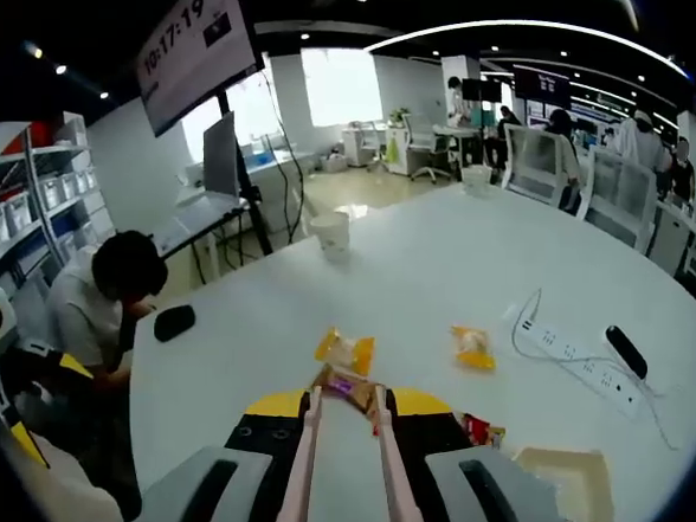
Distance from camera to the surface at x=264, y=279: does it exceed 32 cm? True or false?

true

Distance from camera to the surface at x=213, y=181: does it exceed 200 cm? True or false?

false

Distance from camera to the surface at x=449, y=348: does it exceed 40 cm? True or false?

false

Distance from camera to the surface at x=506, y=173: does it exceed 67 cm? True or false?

true

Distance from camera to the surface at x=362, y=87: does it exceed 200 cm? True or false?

true

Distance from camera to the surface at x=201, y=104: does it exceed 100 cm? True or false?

false

